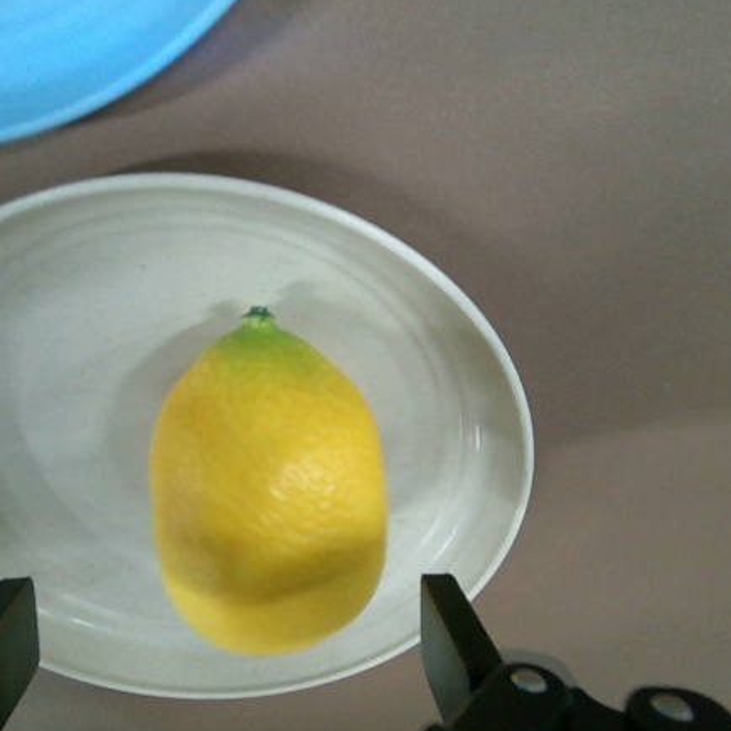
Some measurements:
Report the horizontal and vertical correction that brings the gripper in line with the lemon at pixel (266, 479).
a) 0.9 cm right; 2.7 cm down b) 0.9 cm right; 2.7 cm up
b
